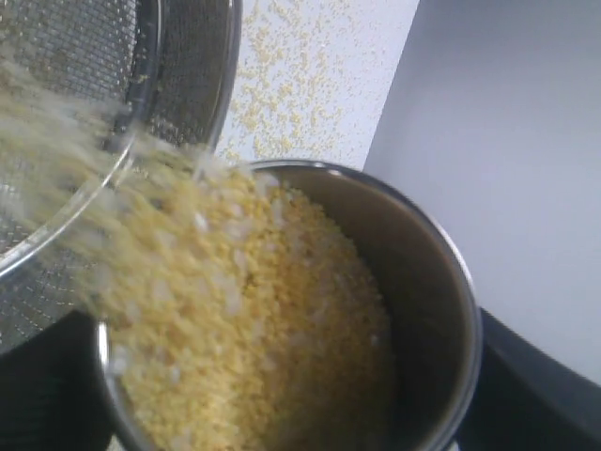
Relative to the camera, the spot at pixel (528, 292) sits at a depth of 769 mm.
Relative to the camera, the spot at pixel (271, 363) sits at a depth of 79 mm.
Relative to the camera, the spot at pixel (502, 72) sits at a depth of 902 mm.
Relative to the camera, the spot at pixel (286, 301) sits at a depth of 89 mm.
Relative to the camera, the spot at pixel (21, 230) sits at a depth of 180 mm.
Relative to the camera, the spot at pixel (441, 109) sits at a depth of 931 mm.
